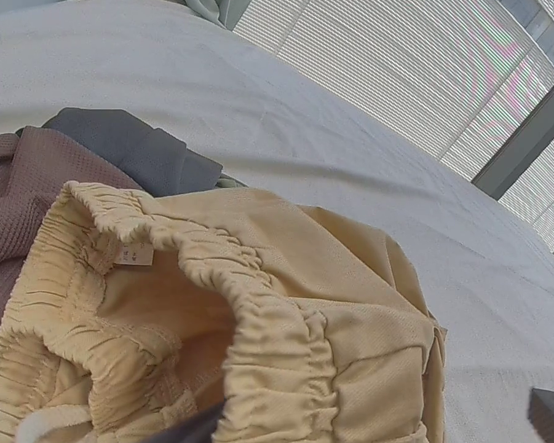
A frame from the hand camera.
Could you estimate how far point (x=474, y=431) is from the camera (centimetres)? Depth: 22.1 cm.
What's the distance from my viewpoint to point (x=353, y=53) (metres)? 1.088 m from the camera.
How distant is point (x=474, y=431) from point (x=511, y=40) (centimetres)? 142.9 cm or so.
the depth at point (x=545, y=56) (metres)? It's about 0.971 m away.
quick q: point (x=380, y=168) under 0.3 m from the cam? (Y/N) N
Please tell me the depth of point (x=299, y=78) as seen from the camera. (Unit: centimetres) 92.8 cm, roughly.
